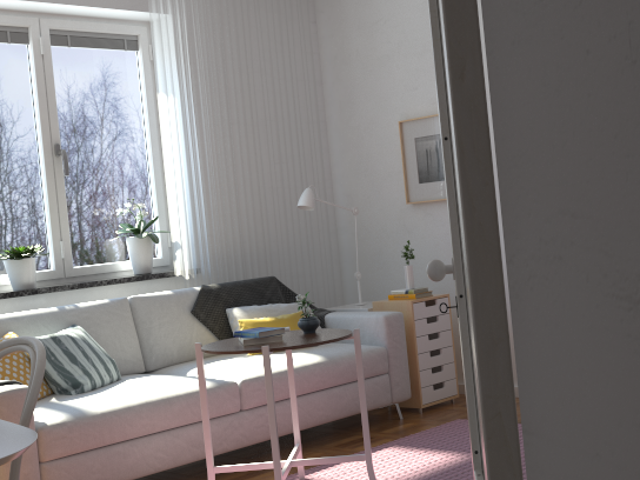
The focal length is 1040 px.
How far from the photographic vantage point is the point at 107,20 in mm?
6159

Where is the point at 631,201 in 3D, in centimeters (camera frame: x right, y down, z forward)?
(16, -2, 53)

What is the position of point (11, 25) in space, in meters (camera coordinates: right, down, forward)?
(-1.68, -1.17, 5.72)

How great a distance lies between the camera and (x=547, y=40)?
1.83 ft

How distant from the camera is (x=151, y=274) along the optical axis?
19.5 ft

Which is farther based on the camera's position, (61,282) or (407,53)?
(407,53)

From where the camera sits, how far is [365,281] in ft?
22.7

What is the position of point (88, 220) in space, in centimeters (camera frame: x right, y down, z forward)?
(-132, -11, 603)

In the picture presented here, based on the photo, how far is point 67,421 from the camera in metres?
4.30

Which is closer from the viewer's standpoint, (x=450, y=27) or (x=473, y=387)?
(x=450, y=27)

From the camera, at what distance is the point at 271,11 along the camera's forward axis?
6636 mm

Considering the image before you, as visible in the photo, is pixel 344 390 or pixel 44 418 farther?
pixel 344 390

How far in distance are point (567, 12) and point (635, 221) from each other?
117mm

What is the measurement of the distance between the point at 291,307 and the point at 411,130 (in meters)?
1.41

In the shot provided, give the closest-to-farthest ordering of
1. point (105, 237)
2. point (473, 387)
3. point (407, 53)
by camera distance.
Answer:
point (473, 387) < point (105, 237) < point (407, 53)

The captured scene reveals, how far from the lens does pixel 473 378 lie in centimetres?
100

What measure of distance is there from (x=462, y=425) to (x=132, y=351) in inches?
68.9

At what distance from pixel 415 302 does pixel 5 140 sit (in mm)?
2525

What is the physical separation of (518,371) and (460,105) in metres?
0.15

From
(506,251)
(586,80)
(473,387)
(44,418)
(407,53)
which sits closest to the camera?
(586,80)

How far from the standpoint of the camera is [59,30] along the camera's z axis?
594 cm

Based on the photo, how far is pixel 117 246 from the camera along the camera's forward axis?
20.2ft

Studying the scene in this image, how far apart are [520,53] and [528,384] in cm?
18
